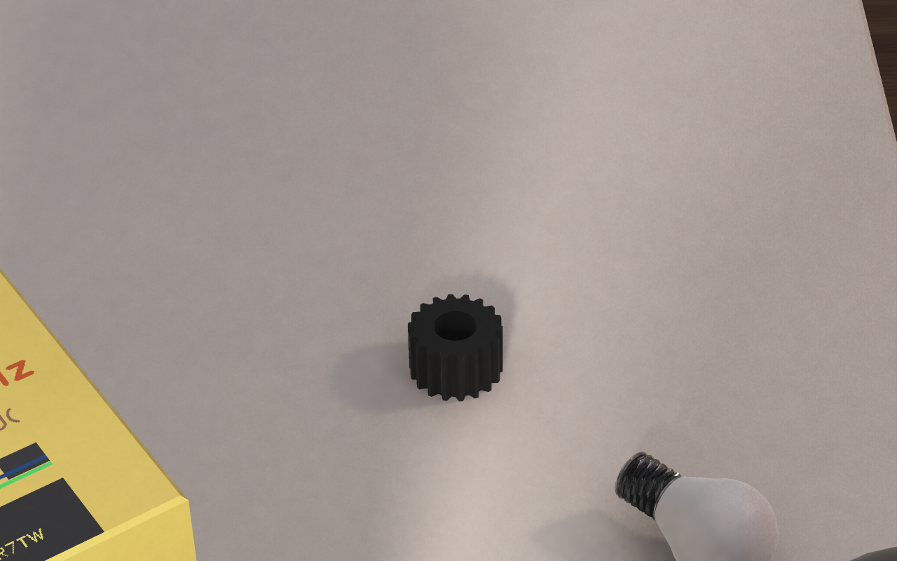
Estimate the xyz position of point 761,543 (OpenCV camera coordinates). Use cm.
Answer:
(7.8, 6.6, 59.0)

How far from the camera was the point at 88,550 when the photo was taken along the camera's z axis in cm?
34.1

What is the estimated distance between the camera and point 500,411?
0.655m

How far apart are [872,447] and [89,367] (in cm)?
22.0

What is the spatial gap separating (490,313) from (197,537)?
0.104m

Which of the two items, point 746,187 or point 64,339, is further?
point 746,187

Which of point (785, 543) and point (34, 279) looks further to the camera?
point (34, 279)

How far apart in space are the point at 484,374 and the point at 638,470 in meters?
0.064

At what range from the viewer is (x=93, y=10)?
0.801 metres

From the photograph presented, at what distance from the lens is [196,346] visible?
2.219 ft

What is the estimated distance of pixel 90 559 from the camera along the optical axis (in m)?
0.343

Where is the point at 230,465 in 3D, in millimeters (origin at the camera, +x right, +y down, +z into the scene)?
(-59, 50, 641)

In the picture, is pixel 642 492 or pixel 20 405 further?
pixel 642 492

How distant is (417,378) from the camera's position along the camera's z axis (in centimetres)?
66.0

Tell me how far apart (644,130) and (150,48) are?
0.167 m

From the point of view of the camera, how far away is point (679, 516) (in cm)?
59.6

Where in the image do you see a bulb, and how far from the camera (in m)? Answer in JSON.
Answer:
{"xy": [701, 512], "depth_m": 0.591}

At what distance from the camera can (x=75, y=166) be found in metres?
0.738
